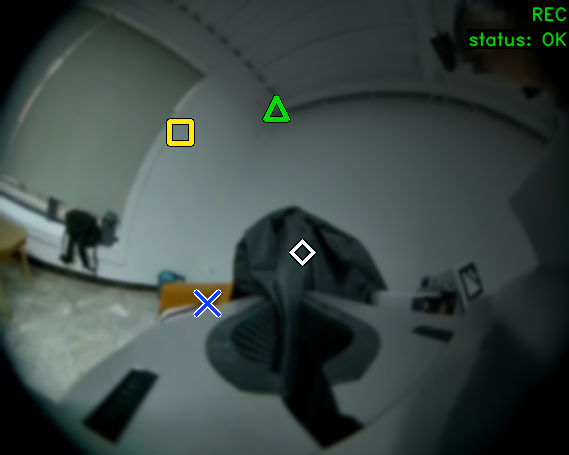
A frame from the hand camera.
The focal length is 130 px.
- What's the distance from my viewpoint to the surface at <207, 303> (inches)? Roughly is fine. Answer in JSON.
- {"answer_in": 33}
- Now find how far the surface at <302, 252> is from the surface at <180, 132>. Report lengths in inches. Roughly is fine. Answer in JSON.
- {"answer_in": 62}
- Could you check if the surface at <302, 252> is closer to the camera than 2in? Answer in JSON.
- {"answer": false}
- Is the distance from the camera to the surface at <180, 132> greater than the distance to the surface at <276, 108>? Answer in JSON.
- {"answer": false}
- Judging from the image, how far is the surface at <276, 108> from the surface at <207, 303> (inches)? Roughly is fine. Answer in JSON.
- {"answer_in": 92}
